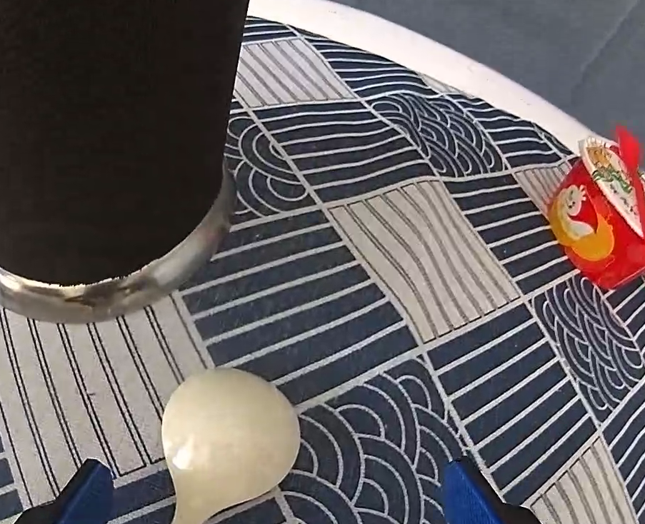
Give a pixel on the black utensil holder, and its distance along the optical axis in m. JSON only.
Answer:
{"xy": [58, 68], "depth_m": 0.072}

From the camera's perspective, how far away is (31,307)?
125 millimetres

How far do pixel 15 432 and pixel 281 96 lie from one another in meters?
0.209

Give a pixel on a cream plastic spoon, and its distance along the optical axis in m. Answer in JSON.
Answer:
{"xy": [195, 490], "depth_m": 0.102}

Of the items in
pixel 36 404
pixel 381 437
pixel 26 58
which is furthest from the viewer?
pixel 381 437

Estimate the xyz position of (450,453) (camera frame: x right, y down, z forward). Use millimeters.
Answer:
(47, 65, 140)

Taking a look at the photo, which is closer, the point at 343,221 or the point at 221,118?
the point at 221,118

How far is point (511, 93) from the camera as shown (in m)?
0.341

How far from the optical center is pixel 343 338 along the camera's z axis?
0.509ft

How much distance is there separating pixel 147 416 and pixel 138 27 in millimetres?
107

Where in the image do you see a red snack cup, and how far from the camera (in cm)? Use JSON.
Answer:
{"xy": [609, 225], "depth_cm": 20.1}

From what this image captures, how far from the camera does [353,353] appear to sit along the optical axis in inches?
6.00

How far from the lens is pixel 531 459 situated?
0.148 m

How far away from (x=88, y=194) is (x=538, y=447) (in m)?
0.182

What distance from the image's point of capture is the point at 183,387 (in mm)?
122

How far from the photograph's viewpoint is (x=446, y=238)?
0.662ft

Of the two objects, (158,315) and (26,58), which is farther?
(158,315)

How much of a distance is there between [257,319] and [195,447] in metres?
0.053

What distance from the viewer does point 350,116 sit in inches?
9.57

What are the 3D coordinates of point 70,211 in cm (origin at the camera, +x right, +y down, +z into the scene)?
(-6.7, -1.6, 10.4)

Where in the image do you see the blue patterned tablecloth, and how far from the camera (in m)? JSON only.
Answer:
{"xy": [381, 333], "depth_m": 0.160}
